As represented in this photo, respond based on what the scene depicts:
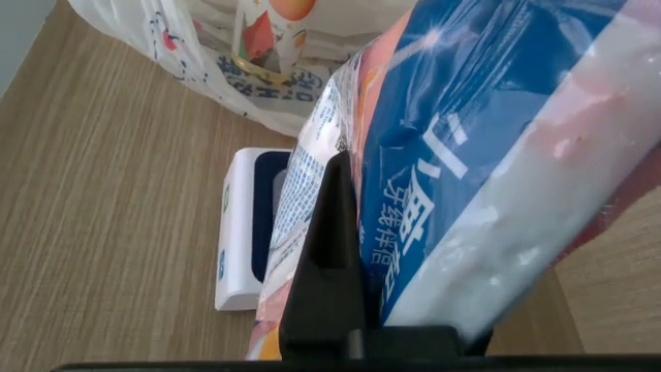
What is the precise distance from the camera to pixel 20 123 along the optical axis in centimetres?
23.3

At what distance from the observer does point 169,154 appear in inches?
10.15

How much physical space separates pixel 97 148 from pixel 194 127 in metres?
0.069

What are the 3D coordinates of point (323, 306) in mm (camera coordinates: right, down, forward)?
(-1, 24, 67)

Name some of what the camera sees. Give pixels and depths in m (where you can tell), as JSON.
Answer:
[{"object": "pouch", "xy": [485, 177]}, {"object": "scanner", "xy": [243, 243], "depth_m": 0.188}]

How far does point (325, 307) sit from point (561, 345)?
1.129 ft

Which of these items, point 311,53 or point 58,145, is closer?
point 58,145

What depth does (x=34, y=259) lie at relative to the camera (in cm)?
19.8

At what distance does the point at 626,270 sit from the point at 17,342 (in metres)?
0.428

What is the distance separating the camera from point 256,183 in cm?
20.7

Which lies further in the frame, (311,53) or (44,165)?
(311,53)

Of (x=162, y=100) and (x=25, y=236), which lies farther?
(x=162, y=100)

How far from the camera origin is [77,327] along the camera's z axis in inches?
7.48

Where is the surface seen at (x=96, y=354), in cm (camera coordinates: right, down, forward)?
(-13.1, 9.6, 18.7)

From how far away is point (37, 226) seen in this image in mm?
206

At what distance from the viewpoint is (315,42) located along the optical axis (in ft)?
1.203

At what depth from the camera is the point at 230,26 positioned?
1.085 feet

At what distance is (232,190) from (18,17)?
0.781 ft
